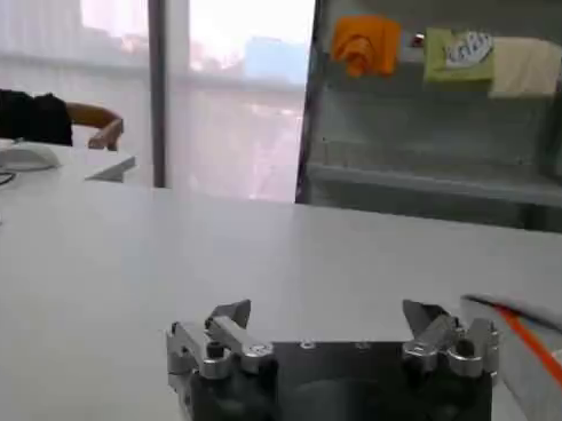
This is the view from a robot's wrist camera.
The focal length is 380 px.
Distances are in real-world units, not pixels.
distance from pixel (141, 231) to pixel (527, 213)? A rough figure will do. -> About 1510 millimetres, straight-line.
distance from pixel (305, 171) to pixel (219, 205)? A rough figure will do. -> About 489 millimetres, straight-line.
distance from pixel (483, 21) to pixel (151, 181)? A rough figure will do. -> About 1580 millimetres, straight-line.
